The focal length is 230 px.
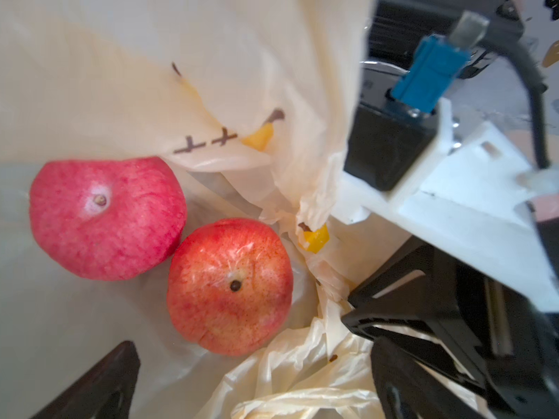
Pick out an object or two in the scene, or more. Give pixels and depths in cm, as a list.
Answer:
- orange-red apple (229, 286): 11.9 cm
- pink-red apple (108, 217): 10.3 cm

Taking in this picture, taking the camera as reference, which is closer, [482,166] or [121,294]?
[482,166]

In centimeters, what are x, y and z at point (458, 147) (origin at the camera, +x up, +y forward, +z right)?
(1.7, 7.6, 5.2)

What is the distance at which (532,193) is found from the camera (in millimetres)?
79

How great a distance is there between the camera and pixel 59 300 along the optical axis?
136mm

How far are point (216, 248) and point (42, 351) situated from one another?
0.129 m

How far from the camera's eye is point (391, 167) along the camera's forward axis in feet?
0.252

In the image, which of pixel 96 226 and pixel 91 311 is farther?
pixel 91 311

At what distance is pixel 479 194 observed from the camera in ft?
0.267

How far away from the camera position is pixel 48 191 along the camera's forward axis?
0.320 feet

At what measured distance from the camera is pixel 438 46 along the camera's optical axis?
67mm

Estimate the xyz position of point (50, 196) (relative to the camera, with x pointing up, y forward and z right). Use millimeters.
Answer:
(6, 97, -106)

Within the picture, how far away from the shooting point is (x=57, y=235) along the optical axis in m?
0.098

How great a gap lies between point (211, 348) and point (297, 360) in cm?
5.7

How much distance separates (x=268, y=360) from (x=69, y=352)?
125 mm

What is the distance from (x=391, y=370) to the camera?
83 mm

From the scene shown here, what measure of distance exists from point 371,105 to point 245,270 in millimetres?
89

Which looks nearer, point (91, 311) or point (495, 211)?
point (495, 211)
